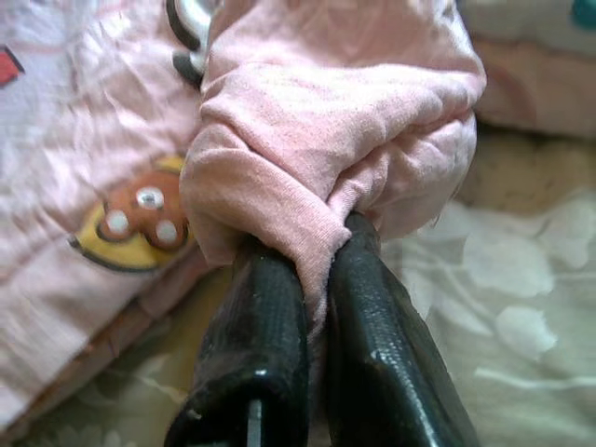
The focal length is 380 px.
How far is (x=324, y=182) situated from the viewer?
0.263ft

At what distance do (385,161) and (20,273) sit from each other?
17.9 cm

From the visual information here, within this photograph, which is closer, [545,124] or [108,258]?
[108,258]

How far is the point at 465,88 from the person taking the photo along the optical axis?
0.132 meters

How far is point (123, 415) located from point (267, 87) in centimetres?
20.4

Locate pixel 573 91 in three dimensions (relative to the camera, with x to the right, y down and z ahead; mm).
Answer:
(164, -76, 215)

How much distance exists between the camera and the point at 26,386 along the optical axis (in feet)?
0.534

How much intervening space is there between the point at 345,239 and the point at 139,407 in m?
0.195

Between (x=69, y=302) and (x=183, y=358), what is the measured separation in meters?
0.069

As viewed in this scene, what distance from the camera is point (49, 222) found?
19.0cm

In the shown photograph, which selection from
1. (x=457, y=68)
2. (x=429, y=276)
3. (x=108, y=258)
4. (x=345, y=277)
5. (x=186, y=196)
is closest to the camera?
(x=345, y=277)

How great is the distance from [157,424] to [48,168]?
6.26 inches

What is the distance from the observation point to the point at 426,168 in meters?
0.108

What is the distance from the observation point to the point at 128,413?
0.683ft

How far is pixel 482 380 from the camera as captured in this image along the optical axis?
0.198 meters

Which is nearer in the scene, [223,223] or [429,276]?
[223,223]

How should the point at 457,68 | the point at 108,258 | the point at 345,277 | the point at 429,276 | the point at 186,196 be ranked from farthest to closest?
1. the point at 429,276
2. the point at 108,258
3. the point at 457,68
4. the point at 186,196
5. the point at 345,277

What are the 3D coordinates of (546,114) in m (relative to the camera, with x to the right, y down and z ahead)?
(0.157, -0.066, 0.228)

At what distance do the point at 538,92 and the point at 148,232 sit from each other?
0.237m

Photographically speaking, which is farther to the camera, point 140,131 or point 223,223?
point 140,131

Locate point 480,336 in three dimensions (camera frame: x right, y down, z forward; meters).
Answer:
(0.104, 0.065, 0.206)

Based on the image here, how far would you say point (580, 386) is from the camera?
0.634 feet

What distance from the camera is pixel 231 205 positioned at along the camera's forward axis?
7.5cm
